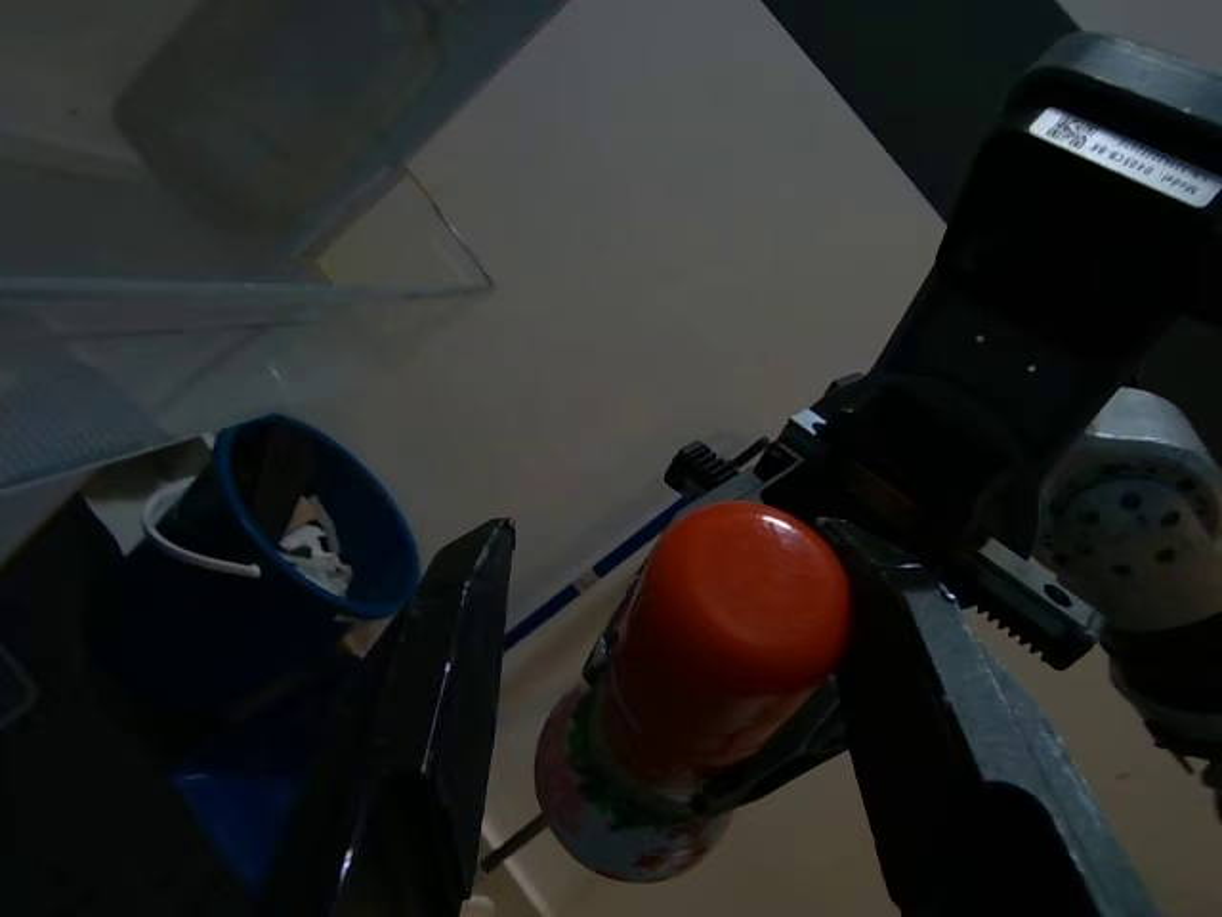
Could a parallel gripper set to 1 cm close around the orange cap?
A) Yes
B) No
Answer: B)
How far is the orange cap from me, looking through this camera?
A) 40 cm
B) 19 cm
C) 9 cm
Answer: C)
